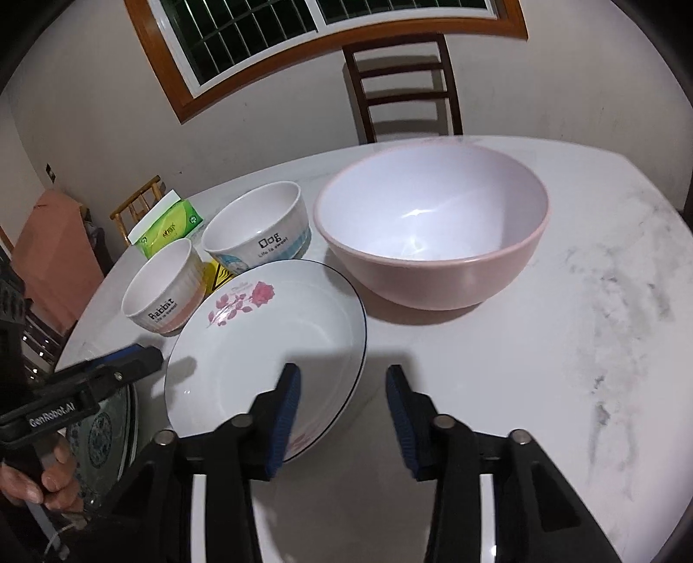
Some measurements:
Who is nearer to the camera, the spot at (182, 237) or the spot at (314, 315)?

The spot at (314, 315)

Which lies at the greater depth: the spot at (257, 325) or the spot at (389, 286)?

The spot at (257, 325)

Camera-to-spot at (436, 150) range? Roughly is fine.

7 inches

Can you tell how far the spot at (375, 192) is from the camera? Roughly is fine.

8 inches

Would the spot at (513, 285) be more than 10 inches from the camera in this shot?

No

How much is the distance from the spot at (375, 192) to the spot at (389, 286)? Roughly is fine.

4 inches

